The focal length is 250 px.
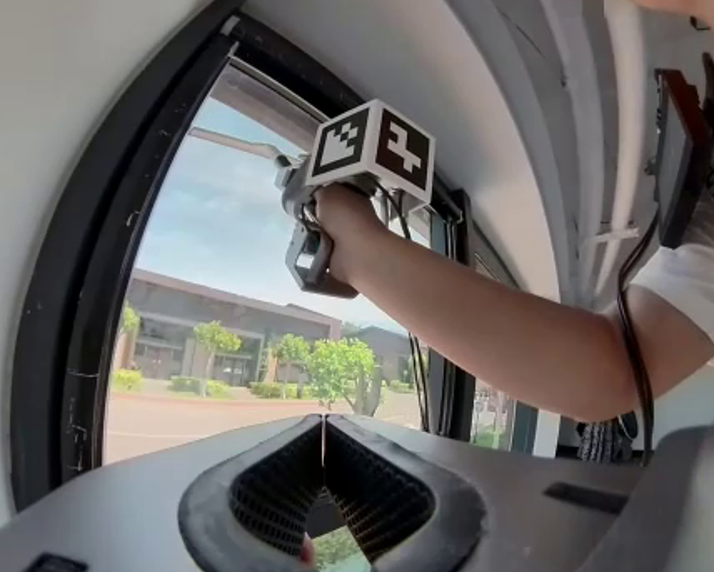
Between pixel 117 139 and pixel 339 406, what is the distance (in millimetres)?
574

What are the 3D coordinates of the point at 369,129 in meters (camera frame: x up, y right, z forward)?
(0.113, 0.011, 0.167)

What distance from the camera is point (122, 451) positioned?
21.4 cm

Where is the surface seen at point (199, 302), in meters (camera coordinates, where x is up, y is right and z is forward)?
(-0.025, -0.236, 0.334)

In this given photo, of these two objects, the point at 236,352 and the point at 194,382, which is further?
the point at 236,352

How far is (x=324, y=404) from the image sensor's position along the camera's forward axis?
0.483 metres

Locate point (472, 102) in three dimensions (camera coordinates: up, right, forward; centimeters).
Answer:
(46.8, 30.9, 55.3)

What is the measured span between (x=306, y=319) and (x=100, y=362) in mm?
347

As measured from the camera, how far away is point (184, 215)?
0.327 metres

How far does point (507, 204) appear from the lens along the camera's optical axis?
940 mm

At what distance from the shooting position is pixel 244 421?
1.178ft

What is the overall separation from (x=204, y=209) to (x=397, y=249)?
1.066ft

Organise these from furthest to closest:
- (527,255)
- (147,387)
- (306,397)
(527,255)
(306,397)
(147,387)

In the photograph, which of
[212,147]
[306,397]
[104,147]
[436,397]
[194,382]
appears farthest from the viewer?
[436,397]

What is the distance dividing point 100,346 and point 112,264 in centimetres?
8.2

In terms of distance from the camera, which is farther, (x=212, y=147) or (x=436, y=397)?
(x=436, y=397)

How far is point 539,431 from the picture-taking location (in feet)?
7.646

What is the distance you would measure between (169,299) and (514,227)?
130.8 cm

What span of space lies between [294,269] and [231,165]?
0.981 feet

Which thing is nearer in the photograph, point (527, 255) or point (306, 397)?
point (306, 397)

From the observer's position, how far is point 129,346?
25.0 cm

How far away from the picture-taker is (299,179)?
0.223m

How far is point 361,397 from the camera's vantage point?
0.561 meters
